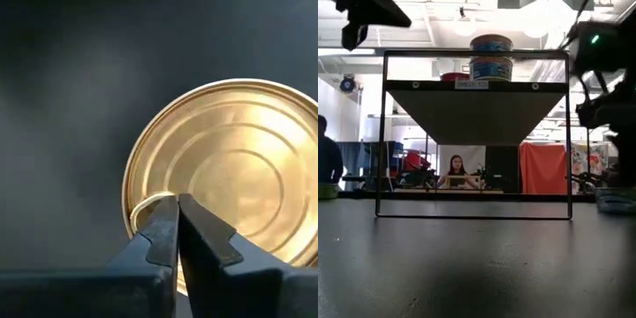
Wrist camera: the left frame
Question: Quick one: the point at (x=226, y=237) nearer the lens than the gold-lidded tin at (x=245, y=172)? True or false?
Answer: true

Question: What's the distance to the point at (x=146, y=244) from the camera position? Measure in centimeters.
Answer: 6.8 centimeters

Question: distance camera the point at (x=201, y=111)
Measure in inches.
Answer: 4.7 inches

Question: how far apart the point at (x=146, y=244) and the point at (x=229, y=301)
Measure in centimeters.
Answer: 2.2 centimeters

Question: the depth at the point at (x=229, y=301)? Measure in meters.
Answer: 0.054 meters

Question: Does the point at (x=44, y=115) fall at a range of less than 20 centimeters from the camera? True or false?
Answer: true

